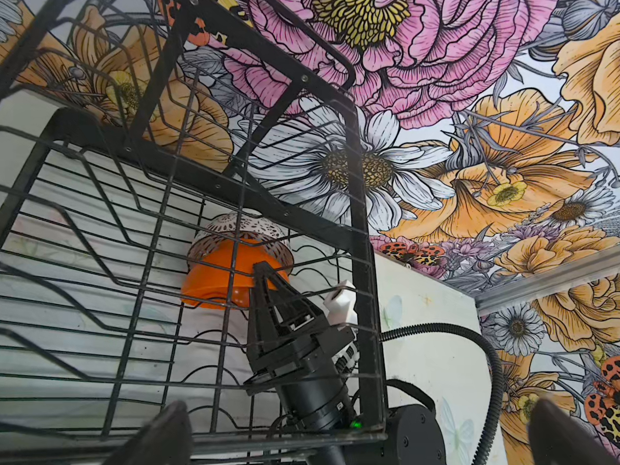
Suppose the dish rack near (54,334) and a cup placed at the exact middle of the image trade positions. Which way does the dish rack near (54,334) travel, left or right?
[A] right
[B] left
A

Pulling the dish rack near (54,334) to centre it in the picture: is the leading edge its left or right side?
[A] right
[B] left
A

